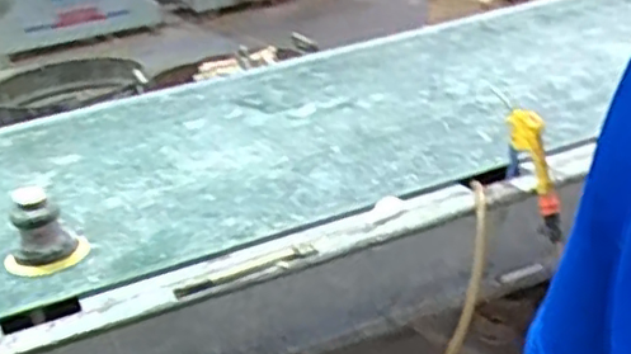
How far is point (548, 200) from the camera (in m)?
1.119
